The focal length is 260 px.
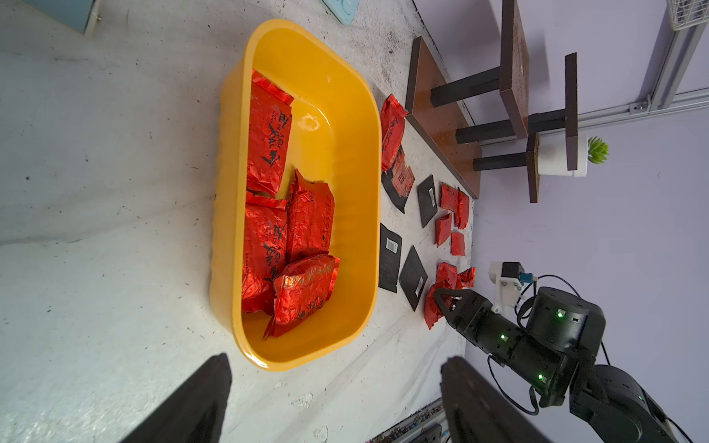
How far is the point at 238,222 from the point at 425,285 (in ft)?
1.50

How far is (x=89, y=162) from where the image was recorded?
0.15 metres

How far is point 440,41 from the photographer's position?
57.4 cm

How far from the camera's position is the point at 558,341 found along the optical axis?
34.7cm

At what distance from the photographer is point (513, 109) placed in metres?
0.42

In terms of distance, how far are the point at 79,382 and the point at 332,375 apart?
0.24 metres

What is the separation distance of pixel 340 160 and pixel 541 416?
0.79 metres

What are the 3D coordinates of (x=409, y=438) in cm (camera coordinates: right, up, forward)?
(9.9, -37.2, 49.0)

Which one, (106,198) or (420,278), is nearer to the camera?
(106,198)

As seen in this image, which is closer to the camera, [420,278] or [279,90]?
[279,90]

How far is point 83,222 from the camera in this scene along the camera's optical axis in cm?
15.1

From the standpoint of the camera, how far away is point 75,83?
0.15m

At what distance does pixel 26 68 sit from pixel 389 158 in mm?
357

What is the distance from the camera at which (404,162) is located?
47.0 cm

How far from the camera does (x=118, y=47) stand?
0.16 metres

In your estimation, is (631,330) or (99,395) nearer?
(99,395)

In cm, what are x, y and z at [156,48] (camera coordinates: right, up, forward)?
(-14.2, 11.6, 18.1)
